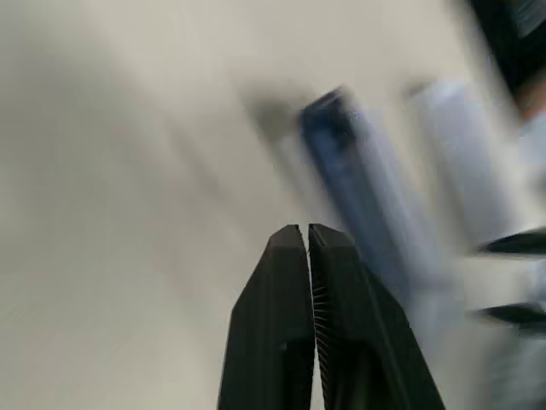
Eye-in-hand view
Question: Say how much deeper the spot at pixel (274, 178) sits than the spot at pixel (411, 334). Measure in mm.
Answer: 133 mm farther.

Question: What's the range from the camera to the spot at pixel (466, 193)? Measure in mm.
Answer: Estimated at 377 mm.

Question: If I'm looking through this camera, how far away is the spot at pixel (436, 102)? Measure in mm.
Answer: Roughly 366 mm from the viewpoint.

Question: Say how far the spot at pixel (436, 102) is from the spot at pixel (411, 334). Measure in mm.
Answer: roughly 368 mm

Question: Camera-to-spot at pixel (142, 189) range? Measure in mm.
Answer: Roughly 143 mm from the viewpoint.

